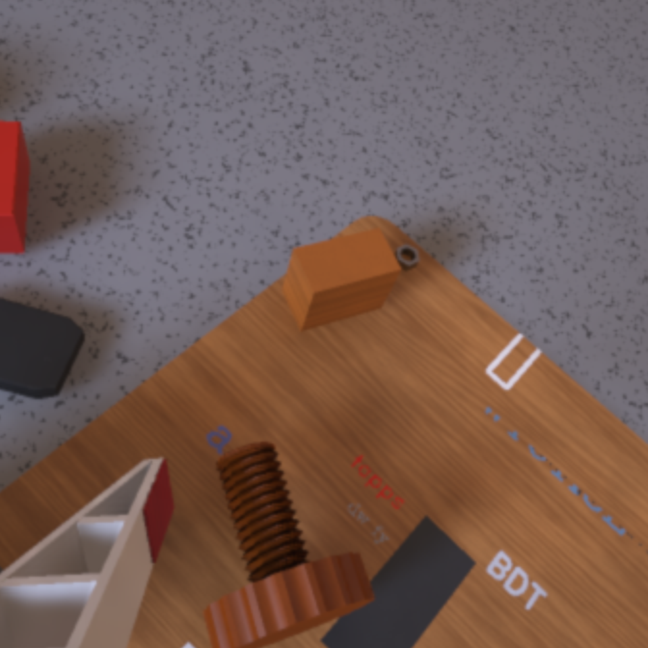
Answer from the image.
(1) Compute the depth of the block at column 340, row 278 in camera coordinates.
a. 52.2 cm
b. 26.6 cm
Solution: b
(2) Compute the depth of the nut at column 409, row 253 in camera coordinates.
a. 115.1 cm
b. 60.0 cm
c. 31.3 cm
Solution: c
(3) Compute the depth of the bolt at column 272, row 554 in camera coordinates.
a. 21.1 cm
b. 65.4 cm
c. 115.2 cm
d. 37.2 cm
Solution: a
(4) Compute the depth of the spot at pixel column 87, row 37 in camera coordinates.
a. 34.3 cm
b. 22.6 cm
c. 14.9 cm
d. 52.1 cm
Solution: a
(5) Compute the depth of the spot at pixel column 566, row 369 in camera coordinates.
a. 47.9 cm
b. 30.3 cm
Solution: b
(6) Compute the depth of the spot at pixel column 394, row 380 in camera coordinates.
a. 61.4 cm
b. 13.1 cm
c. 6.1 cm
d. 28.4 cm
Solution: d
